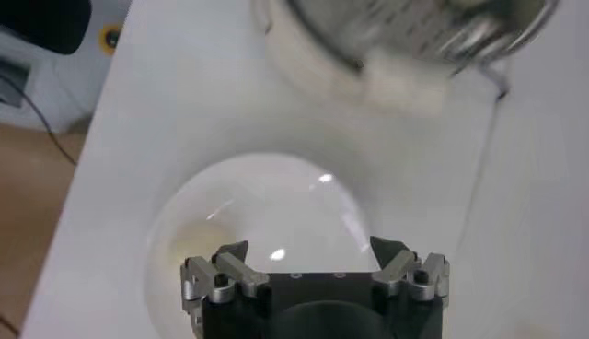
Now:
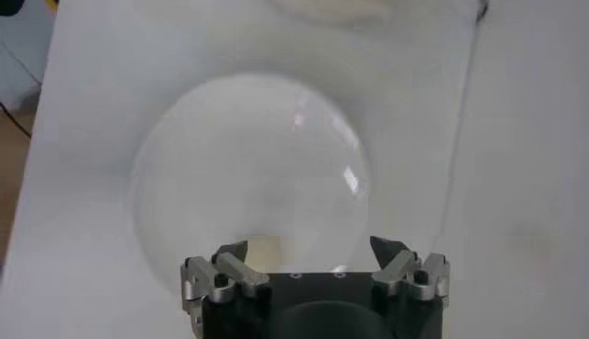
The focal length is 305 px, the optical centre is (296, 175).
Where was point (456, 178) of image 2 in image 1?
[462, 257]
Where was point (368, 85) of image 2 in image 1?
[379, 163]
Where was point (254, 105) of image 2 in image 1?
[265, 181]
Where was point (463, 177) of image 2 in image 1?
[469, 258]
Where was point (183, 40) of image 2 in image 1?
[207, 119]
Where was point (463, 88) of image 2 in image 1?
[476, 168]
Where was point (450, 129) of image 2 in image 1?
[460, 208]
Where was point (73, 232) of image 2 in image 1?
[89, 286]
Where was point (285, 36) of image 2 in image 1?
[302, 116]
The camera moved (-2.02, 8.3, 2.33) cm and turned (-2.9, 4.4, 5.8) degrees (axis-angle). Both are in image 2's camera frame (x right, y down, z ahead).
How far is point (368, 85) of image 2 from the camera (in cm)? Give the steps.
Same point in image 1: (379, 163)
Lens distortion: small
With the camera's turn undone = (379, 163) rotated by (2.9, -4.4, -5.8) degrees = (352, 141)
Disparity in y = 141 - 85 = 56 px
Pixels from centre = 141 - 175 = -34 px
Depth = (focal length * move down - pixels from centre * move ahead) / disparity = (305 * 8.3 - (-34) * 2.33) / 56 = (2531.5 - (-79.22)) / 56 = 2610.72 / 56 = 46.6 cm
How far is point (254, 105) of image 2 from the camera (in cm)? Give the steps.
Same point in image 1: (265, 181)
Lens distortion: small
With the camera's turn undone = (265, 181) rotated by (2.9, -4.4, -5.8) degrees = (241, 170)
Disparity in y = 170 - 105 = 65 px
Pixels from centre = 170 - 175 = -5 px
Depth = (focal length * move down - pixels from centre * move ahead) / disparity = (305 * 8.3 - (-5) * 2.33) / 65 = (2531.5 - (-11.65)) / 65 = 2543.15 / 65 = 39.1 cm
